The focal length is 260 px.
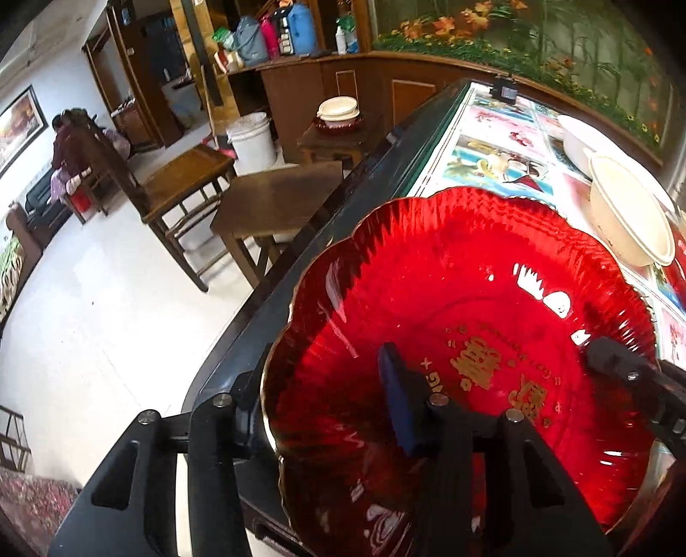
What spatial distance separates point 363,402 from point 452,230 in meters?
0.109

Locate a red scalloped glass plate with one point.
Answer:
[470,308]

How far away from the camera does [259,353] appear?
0.137 metres

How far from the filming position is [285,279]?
0.554ft

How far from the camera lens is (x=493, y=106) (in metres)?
0.337

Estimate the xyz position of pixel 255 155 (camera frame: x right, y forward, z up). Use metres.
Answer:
(-0.491, 1.576, 0.835)

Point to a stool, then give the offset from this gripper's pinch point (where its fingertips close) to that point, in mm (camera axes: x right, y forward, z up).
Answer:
(274, 200), offset (-147, 546, 249)

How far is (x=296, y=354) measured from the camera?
9.9cm

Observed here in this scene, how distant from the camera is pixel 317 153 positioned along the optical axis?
35.17 inches

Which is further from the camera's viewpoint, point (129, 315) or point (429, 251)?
point (129, 315)

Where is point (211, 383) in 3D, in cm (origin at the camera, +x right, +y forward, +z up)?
(-6.7, 13.1, -5.8)

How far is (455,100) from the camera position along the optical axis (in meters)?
0.349

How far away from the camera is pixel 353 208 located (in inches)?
7.88

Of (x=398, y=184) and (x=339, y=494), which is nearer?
(x=339, y=494)

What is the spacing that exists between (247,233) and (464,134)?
1.789 feet

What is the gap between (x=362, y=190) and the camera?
0.693 feet

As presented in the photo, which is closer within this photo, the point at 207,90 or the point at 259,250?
the point at 259,250

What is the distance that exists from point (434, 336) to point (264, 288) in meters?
0.112

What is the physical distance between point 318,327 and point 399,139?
0.805 feet
